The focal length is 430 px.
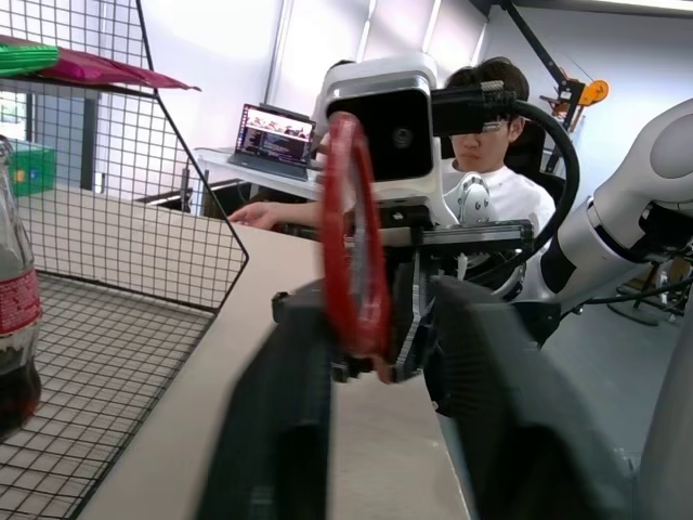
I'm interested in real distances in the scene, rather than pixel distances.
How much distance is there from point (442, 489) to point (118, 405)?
0.777 ft

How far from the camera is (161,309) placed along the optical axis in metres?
0.437

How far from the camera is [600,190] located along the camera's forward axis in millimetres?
317

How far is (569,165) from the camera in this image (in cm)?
20.4

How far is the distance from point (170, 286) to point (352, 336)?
448 millimetres

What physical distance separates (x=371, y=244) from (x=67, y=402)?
11.40 inches

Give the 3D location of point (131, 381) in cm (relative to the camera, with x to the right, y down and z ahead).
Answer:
(-16.5, 9.0, 32.7)

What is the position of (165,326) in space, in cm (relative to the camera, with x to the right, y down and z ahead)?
(-17.4, 6.0, 41.0)

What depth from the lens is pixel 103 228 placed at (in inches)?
23.41

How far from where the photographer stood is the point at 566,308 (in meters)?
0.367

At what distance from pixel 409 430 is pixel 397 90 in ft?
0.935

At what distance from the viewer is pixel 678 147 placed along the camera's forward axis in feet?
0.844

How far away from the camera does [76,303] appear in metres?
0.411

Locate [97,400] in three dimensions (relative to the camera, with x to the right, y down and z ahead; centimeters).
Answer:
(-17.7, 9.7, 30.2)

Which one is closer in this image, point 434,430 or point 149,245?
point 434,430

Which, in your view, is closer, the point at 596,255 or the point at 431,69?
the point at 431,69

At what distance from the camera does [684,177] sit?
0.256m

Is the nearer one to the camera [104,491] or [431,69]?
[431,69]

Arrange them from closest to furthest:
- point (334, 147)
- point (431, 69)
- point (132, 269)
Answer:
1. point (334, 147)
2. point (431, 69)
3. point (132, 269)

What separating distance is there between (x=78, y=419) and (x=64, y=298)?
0.179 m

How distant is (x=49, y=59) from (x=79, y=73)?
0.075ft

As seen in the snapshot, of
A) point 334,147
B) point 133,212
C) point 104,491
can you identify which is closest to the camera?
point 334,147

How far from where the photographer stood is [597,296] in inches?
14.02
